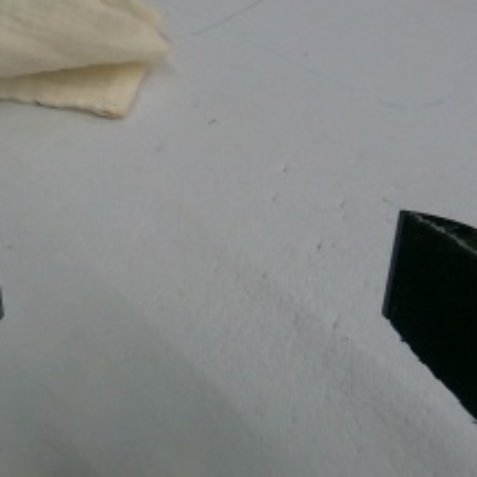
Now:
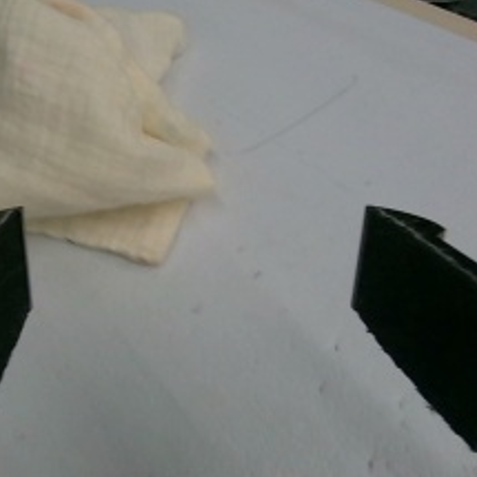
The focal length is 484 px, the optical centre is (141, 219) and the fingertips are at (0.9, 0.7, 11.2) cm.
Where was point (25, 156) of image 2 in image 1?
out of view
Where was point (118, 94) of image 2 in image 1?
out of view
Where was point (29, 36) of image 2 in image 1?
out of view
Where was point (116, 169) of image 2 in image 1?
[78, 23]
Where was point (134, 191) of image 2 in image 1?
[96, 46]
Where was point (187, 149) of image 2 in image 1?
[141, 20]
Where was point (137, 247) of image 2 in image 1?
[102, 101]
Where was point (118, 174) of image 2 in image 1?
[81, 27]
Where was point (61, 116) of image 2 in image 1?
out of view
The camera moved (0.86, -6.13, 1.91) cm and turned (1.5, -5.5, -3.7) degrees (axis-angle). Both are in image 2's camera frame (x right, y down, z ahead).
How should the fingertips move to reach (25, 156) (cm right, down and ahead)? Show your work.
Match in image 1: out of view, so can't triangulate
Depth ≈ 19.6 cm
Right of the camera = (x − centre x) × depth / focal length = (25 − 141) × 19.6 / 484 = -4.7 cm
Down from the camera = (y − centre y) × depth / focal length = (156 − 219) × 19.6 / 484 = -2.6 cm
Offset = (right, down, depth) − fingertips = (-4.7, -2.6, 19.6) − (0.9, 0.7, 11.2) = (-5.6, -3.3, 8.4) cm
Would the fingertips close on that exact spot? no
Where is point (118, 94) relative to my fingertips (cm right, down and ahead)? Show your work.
Match in image 1: out of view, so can't triangulate
Depth ≈ 20.0 cm
Right of the camera = (x − centre x) × depth / focal length = (118 − 141) × 20.0 / 484 = -1.0 cm
Down from the camera = (y − centre y) × depth / focal length = (94 − 219) × 20.0 / 484 = -5.2 cm
Offset = (right, down, depth) − fingertips = (-1.0, -5.2, 20.0) − (0.9, 0.7, 11.2) = (-1.9, -5.9, 8.8) cm
Would the fingertips close on that exact spot? no
